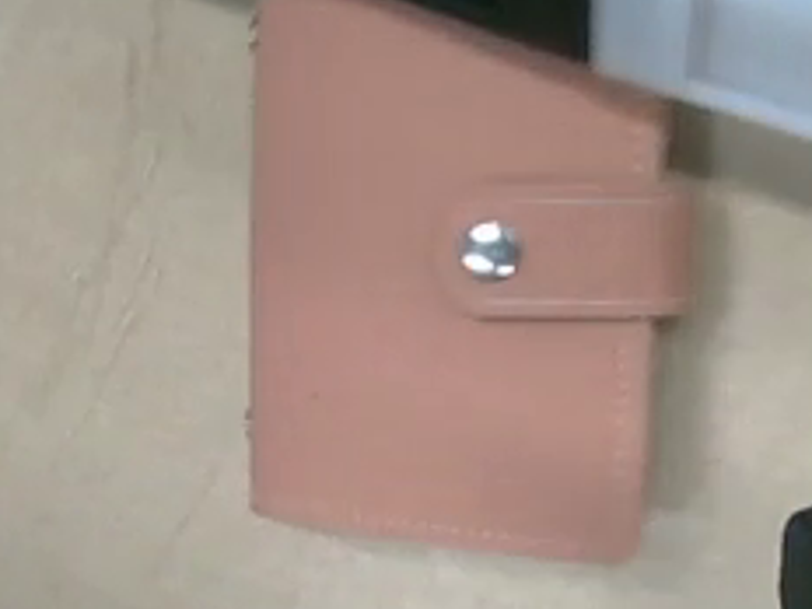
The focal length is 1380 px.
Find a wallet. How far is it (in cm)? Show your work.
Pixel: (474, 232)
Edge pixels: (252, 251), (688, 284)
Size in the image = √((688 − 252)² + (284 − 251)²) = 437 px
Real size ≈ 7.9 cm
Distance from the camera = focal length × real size ÷ size in the image = 1380 × 7.9 ÷ 437 = 24.9 cm
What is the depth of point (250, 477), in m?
0.283
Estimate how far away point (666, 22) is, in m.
0.194
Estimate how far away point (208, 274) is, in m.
0.278
